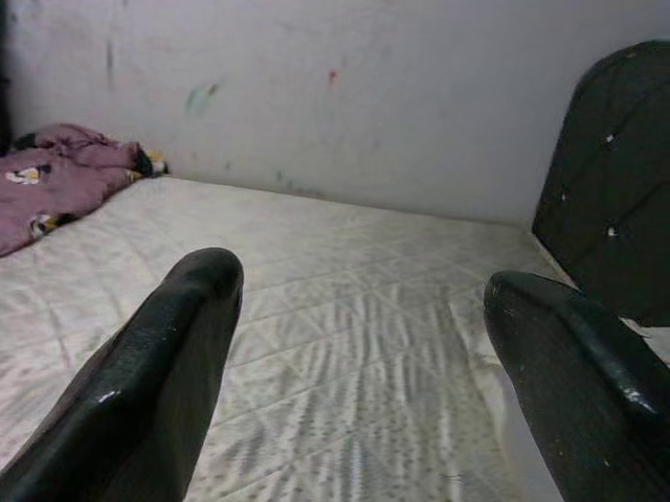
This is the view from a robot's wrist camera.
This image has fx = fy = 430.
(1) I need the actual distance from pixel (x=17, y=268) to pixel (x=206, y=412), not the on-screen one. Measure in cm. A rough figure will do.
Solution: 100 cm.
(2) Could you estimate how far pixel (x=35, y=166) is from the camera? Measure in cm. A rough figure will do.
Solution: 127 cm.
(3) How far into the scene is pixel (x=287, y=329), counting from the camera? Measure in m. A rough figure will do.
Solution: 0.76 m.
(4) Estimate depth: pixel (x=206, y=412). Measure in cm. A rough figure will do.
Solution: 8 cm.
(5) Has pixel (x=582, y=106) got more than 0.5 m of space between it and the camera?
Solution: Yes.
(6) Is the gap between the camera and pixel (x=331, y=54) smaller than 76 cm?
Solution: No.
